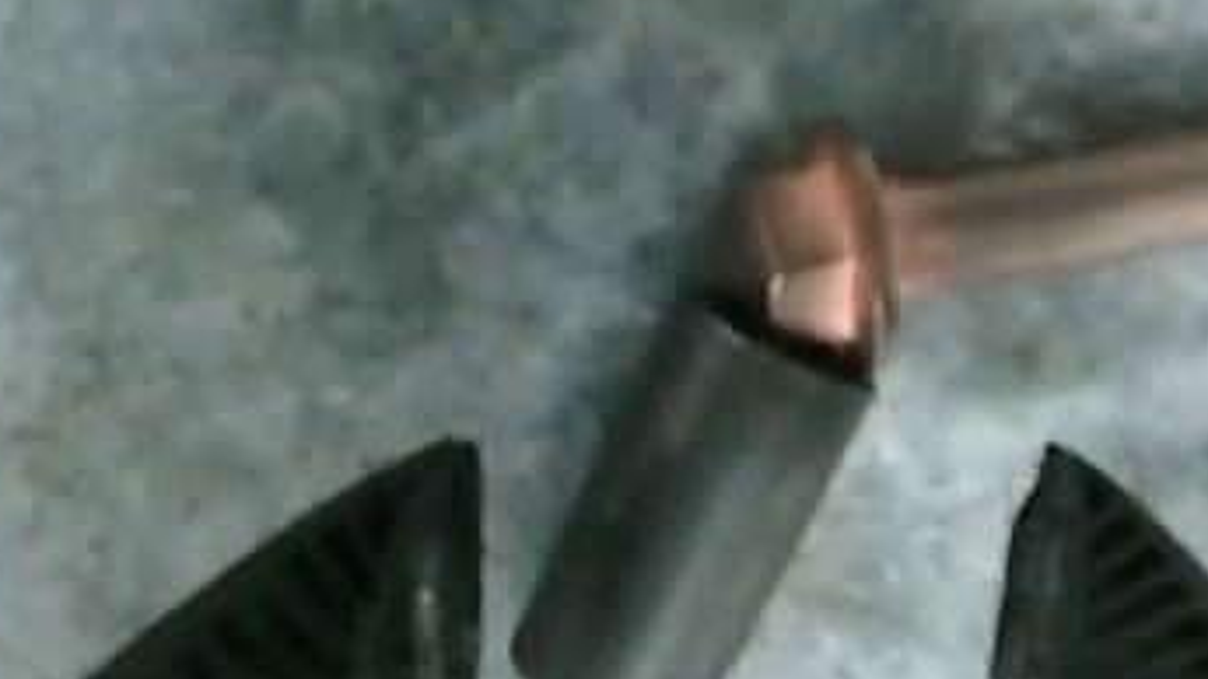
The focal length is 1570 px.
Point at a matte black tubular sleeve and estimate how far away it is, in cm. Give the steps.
Pixel: (730, 435)
Edges: (589, 482), (777, 576)
Size in pixels = √((777 − 589)² + (576 − 482)²) = 210 px
Physical size ≈ 1.7 cm
Depth = focal length × physical size / size in pixels = 1570 × 1.7 / 210 = 12.7 cm
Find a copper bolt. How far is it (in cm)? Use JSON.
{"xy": [849, 239], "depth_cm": 11.8}
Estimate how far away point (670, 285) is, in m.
0.134
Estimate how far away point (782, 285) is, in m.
0.120
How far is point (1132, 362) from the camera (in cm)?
13.5
